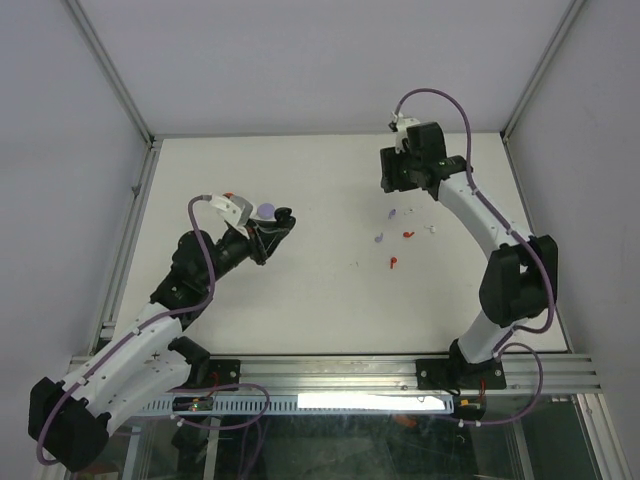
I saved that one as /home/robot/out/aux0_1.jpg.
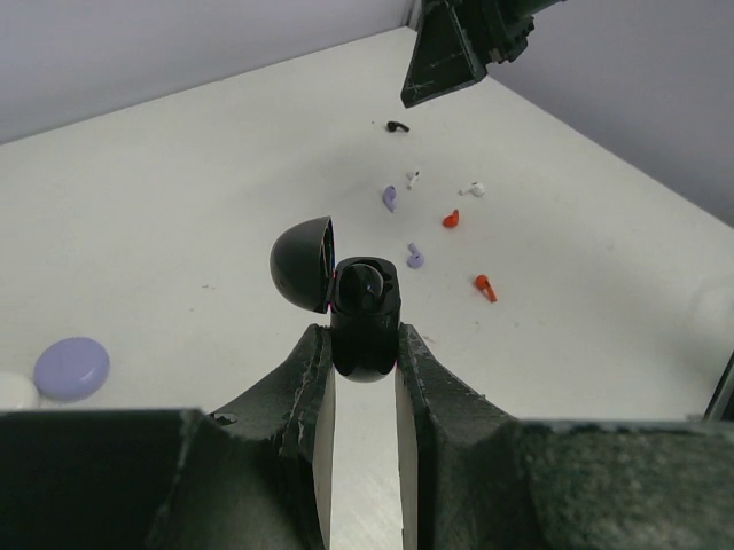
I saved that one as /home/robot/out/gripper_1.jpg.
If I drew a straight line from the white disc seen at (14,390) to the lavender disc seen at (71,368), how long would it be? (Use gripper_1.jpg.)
3.8cm

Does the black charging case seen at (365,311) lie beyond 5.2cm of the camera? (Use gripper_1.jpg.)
yes

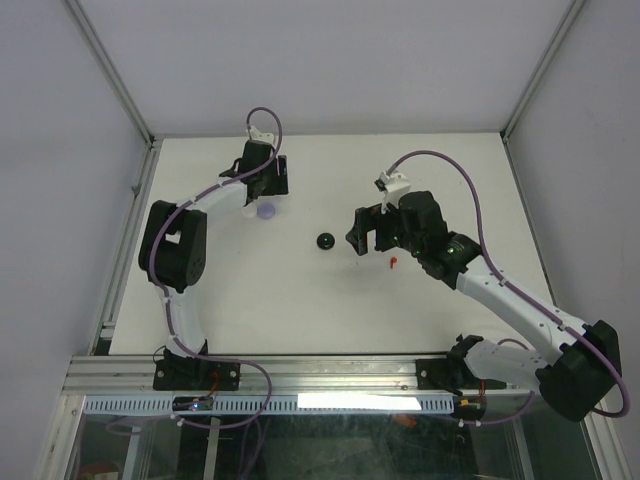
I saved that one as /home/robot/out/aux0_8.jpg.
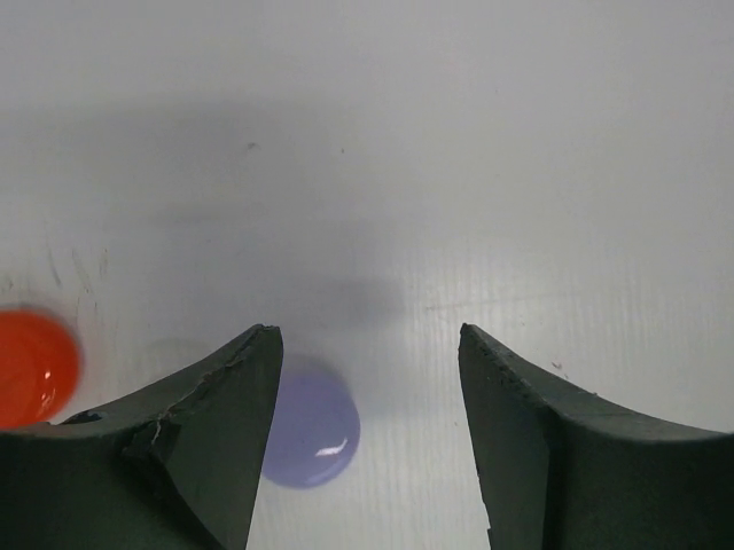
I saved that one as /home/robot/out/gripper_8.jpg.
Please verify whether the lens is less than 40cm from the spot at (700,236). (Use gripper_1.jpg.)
no

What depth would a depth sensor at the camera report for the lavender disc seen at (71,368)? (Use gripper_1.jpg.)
33.7cm

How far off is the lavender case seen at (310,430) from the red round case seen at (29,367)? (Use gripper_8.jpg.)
11.2cm

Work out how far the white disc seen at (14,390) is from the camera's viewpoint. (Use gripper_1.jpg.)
32.2cm

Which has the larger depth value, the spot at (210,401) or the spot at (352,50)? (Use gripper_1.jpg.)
the spot at (352,50)

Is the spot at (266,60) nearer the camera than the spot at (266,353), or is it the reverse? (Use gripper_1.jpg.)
the spot at (266,353)

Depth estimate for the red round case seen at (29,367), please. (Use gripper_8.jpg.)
17.2cm

